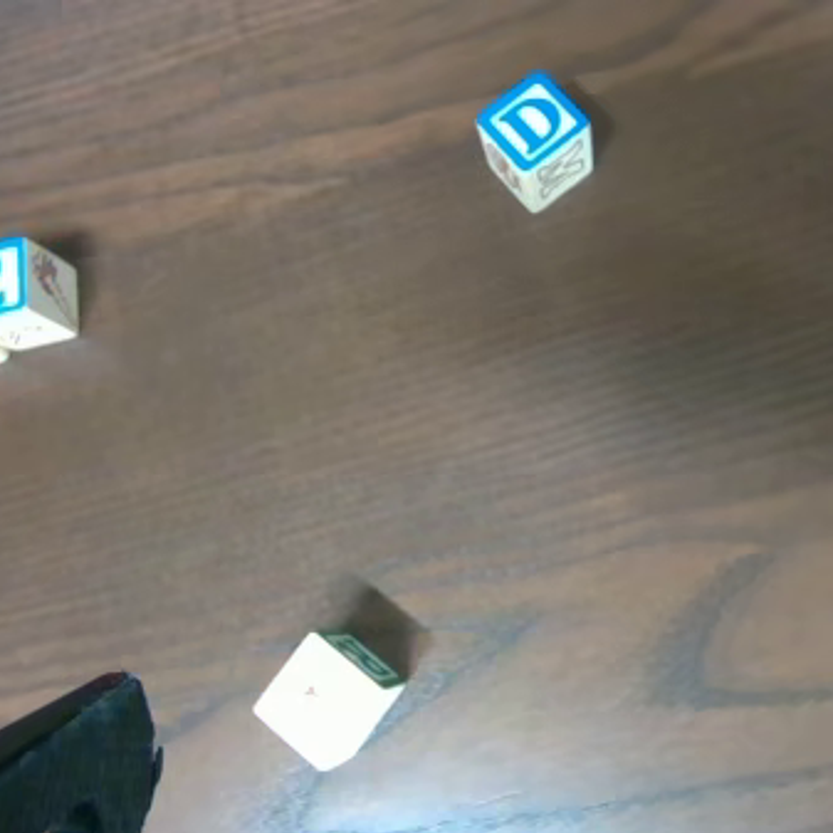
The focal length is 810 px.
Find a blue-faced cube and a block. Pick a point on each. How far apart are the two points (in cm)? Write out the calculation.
Blue-faced cube: at (18, 297), depth: about 28.4 cm
Block: at (532, 127), depth: about 27.6 cm
Offset across the image: about 19.2 cm
Depth offset = 28.4 - 27.6 = 0.8 cm
Straight-line distance = sqrt(offset across the image^2 + depth offset^2) = sqrt(19.2^2 + 0.8^2) = 19.2 cm
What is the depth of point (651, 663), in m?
0.264
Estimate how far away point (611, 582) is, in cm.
27.0
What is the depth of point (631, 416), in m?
0.281
